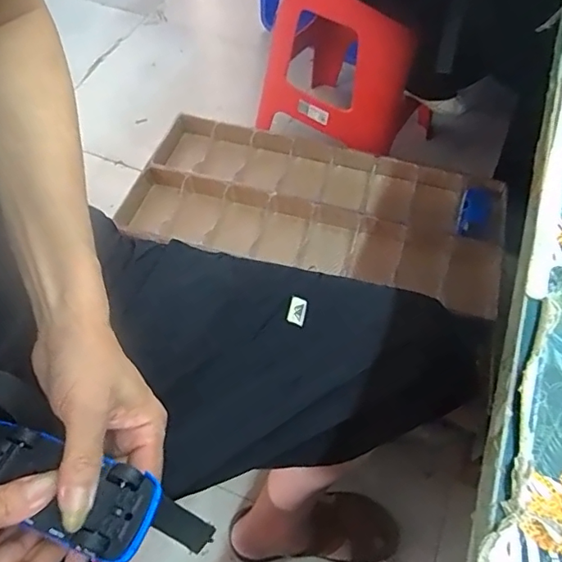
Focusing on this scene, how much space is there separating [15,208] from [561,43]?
409mm

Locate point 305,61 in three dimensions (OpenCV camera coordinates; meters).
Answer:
(0.071, -0.648, 1.495)

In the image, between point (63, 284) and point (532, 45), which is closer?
point (63, 284)

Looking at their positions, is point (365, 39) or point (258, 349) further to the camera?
point (365, 39)

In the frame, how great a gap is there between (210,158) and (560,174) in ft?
2.601

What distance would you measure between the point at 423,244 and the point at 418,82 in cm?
36.2

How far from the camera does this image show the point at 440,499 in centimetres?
88.1

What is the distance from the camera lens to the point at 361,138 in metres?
1.071

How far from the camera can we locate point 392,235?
0.872 meters

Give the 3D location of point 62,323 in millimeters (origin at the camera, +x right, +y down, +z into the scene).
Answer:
(-144, 28, 335)

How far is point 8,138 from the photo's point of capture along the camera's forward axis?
34.7 centimetres

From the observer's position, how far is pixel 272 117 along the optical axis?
4.003 ft

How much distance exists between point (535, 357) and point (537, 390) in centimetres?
1.4

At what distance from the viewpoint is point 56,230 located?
351mm

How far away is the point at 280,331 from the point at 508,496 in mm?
268

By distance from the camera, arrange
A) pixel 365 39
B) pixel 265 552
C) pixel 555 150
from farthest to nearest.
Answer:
1. pixel 365 39
2. pixel 265 552
3. pixel 555 150

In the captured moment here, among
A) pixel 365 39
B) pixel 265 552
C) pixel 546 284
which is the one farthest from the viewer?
pixel 365 39

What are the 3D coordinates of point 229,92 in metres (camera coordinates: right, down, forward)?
(-0.213, -0.784, 2.116)

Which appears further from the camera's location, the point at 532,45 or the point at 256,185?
the point at 256,185

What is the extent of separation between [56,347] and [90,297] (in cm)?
4.0

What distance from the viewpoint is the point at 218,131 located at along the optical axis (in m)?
1.020

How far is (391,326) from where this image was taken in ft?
1.587

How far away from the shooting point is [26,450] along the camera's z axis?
32.3 centimetres
